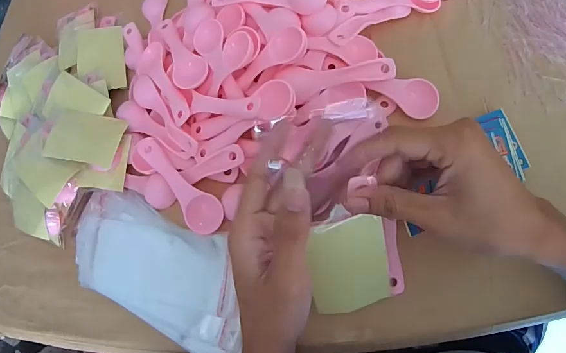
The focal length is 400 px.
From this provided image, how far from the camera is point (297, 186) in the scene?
0.707 feet

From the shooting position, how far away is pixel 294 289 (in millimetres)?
222

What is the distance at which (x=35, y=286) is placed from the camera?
0.390m

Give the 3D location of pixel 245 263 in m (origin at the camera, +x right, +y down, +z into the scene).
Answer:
(-0.023, 0.054, 0.238)

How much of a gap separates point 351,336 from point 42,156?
35.1cm

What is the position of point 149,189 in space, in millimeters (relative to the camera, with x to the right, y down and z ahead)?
(-132, 13, 375)

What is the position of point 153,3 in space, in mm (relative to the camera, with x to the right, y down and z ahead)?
(-158, -212, 432)

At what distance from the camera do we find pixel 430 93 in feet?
1.103

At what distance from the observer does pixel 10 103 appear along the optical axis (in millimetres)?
427

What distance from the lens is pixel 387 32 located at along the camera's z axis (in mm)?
380

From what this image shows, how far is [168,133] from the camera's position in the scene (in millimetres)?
374

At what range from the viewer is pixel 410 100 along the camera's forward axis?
13.36 inches

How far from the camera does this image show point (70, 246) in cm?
38.9
